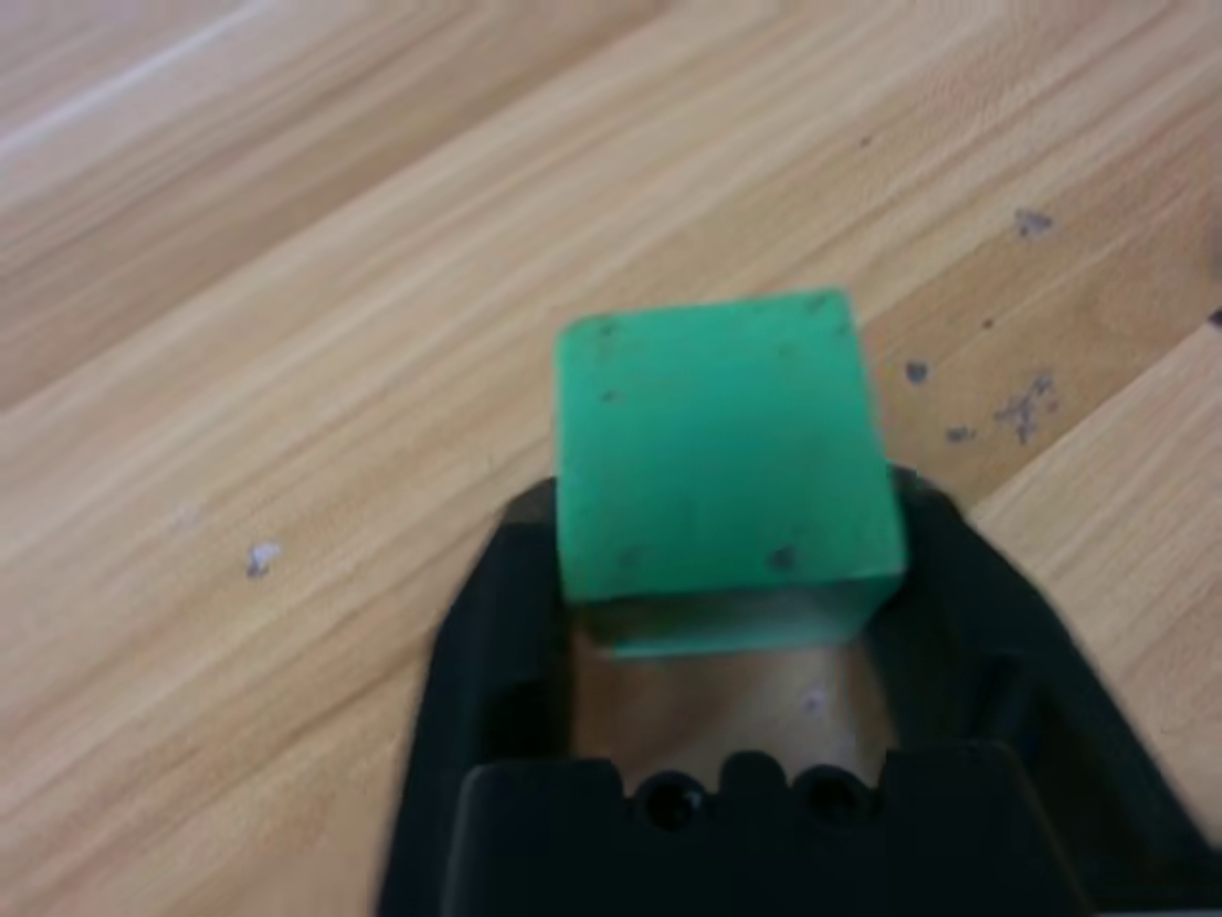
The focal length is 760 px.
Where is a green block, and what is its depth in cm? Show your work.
Location: (724, 449)
Edges: (557, 496), (886, 459)
Apparent span = sqrt((886 - 557)^2 + (496 - 459)^2) = 331 px
True span: about 3.9 cm
Depth = focal length * true span / apparent span = 760 * 3.9 / 331 = 9.0 cm
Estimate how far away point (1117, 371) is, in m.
0.132
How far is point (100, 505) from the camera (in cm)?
14.6
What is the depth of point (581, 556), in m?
0.089
